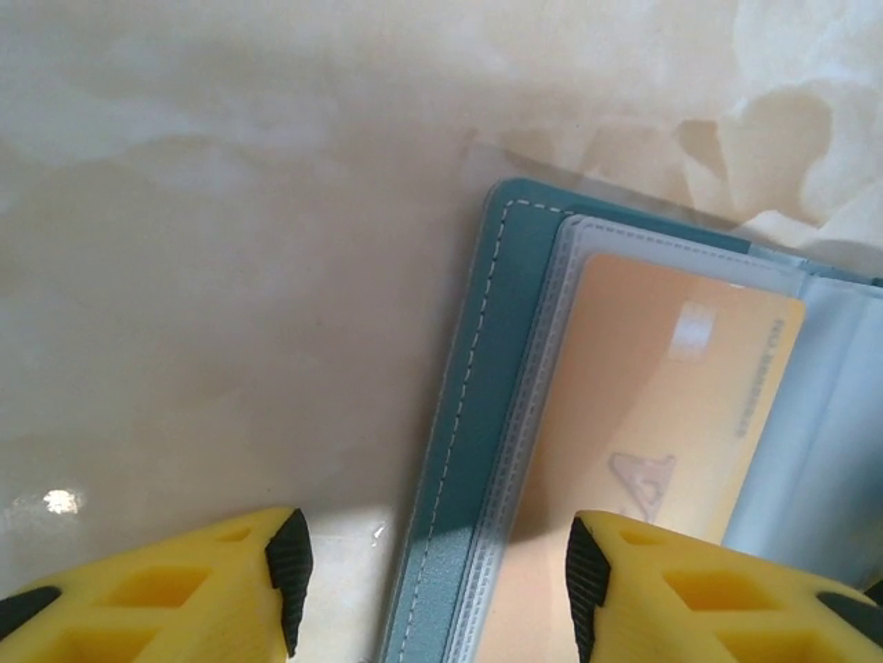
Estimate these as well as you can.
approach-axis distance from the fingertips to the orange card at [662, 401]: 1.6 centimeters
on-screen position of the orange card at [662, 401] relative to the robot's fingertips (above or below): above
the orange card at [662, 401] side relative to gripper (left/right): right
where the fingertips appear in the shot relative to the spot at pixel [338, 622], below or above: above
